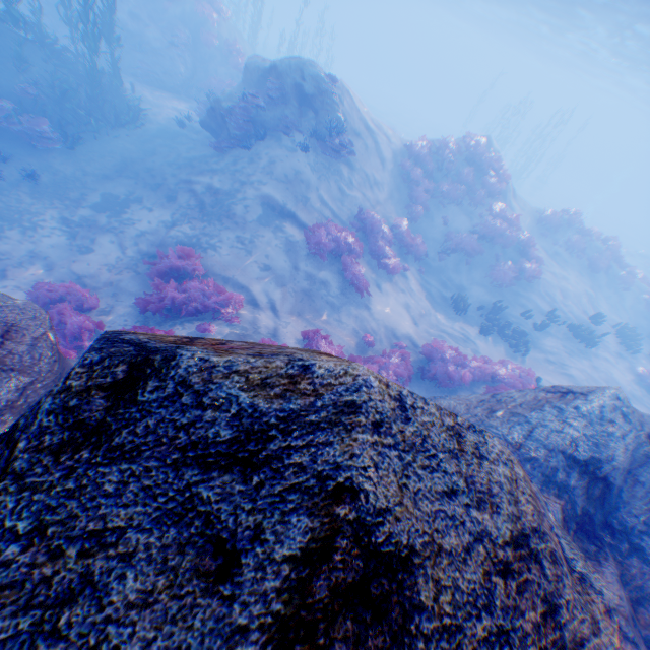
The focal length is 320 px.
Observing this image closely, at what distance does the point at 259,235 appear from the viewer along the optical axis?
36.7 feet

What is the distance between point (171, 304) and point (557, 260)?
2106 centimetres

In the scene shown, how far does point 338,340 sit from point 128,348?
861 cm

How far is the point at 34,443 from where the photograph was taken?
1192 mm

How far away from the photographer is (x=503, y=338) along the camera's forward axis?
14.8m

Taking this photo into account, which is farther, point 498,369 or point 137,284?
point 498,369

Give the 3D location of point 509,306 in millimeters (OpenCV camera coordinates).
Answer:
(9075, -925, 16000)

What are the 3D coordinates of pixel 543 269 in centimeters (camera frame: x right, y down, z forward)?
(1209, -306, 1795)

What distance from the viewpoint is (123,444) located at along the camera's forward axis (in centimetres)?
120

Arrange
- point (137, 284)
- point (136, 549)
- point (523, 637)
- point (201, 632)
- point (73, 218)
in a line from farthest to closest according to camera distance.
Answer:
point (73, 218)
point (137, 284)
point (523, 637)
point (136, 549)
point (201, 632)

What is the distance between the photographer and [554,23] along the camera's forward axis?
98.0 feet

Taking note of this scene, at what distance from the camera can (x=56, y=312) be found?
24.4 feet

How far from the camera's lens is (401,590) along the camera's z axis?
3.75 ft

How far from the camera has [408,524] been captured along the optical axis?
1.28 metres

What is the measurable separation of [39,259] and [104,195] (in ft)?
10.6

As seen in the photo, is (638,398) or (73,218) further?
(638,398)

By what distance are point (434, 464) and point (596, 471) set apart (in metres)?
5.18

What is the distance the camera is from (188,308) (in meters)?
8.40

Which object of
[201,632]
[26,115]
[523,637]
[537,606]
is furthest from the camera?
[26,115]

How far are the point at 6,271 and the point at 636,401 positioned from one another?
2322cm

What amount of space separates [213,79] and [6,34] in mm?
10152

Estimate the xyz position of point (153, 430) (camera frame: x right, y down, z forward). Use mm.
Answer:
(-653, 401, 1240)

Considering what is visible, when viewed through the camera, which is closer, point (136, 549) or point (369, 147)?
point (136, 549)
